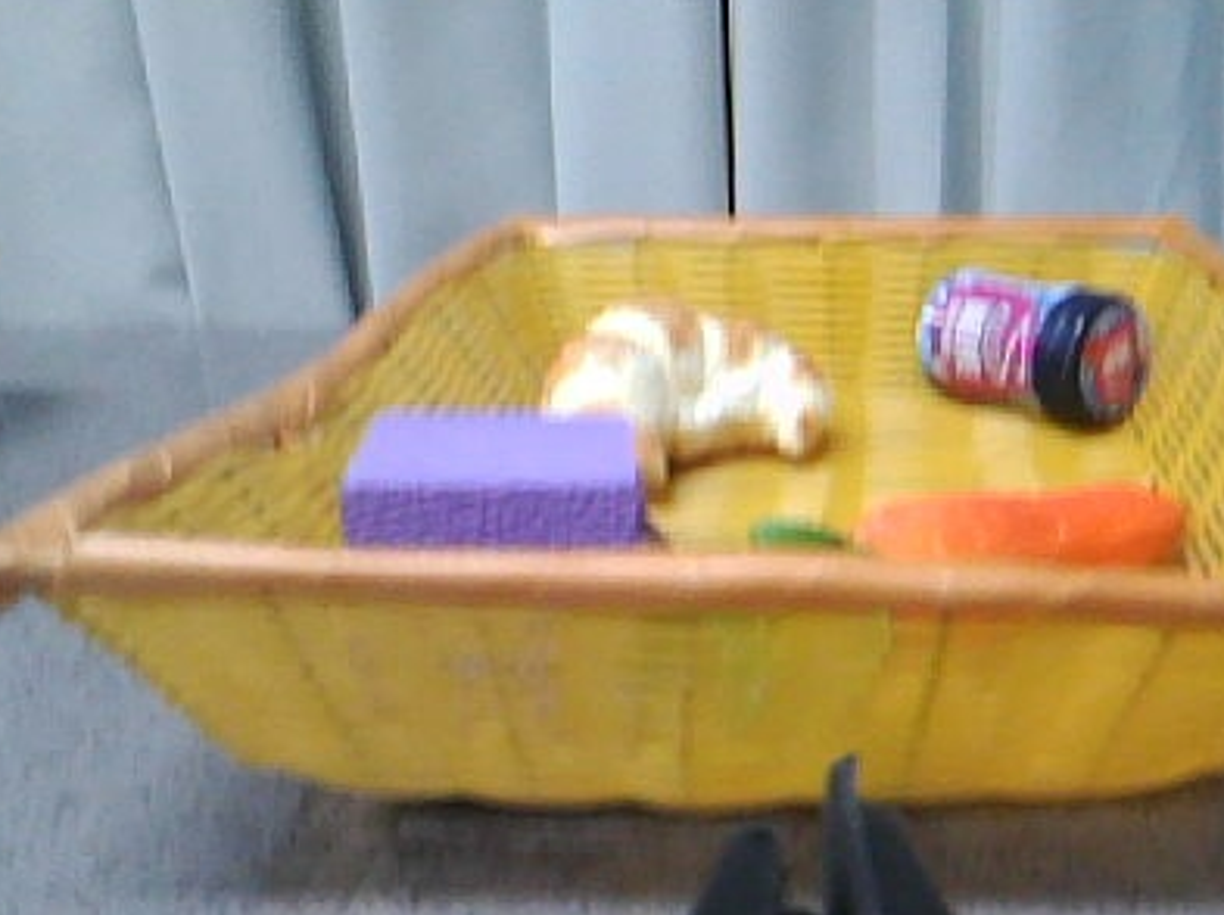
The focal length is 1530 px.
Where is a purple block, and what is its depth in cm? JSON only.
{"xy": [493, 474], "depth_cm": 32.2}
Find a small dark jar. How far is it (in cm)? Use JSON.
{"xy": [1032, 343], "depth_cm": 55.0}
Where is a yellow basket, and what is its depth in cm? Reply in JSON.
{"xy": [736, 664], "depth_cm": 28.1}
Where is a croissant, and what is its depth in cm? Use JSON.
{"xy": [689, 381], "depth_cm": 52.6}
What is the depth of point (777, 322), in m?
0.625
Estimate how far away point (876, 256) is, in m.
0.623
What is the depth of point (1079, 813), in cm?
33.1
